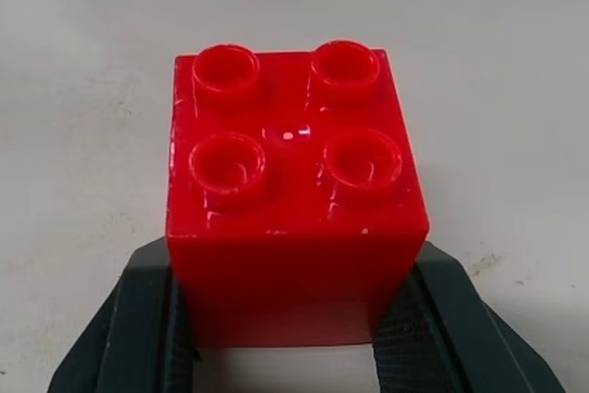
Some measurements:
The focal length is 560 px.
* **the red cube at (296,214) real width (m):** 0.031
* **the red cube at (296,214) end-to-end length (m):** 0.045
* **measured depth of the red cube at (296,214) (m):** 0.067
